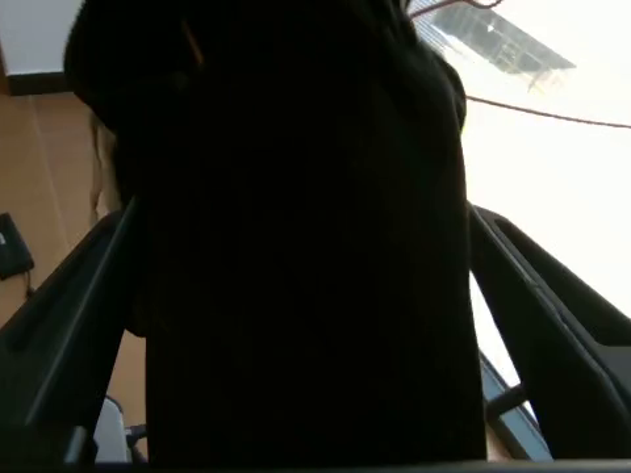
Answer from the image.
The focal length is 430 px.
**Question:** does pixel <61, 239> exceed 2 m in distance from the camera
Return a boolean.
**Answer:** false

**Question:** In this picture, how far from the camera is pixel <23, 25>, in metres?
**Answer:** I'd say 1.458 m.

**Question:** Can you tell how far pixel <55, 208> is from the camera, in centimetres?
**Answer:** Its depth is about 128.6 cm.

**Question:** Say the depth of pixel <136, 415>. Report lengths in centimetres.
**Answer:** I'd estimate 99.4 cm.

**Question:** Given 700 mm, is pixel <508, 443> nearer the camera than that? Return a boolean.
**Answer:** false

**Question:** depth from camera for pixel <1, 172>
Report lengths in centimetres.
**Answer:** It's about 131.0 cm away.

